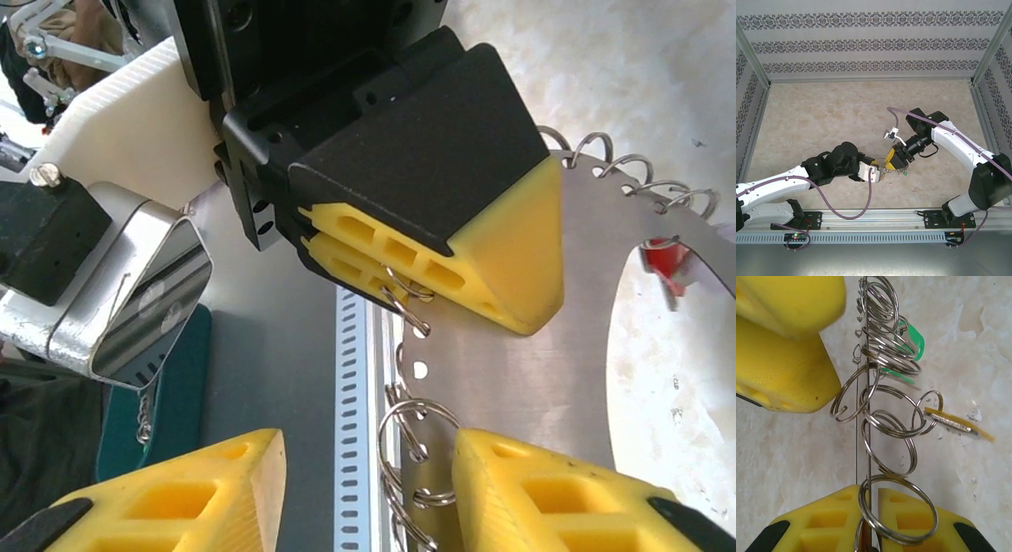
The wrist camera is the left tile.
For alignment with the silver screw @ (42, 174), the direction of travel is left.
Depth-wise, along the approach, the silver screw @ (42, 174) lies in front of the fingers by 2 cm.
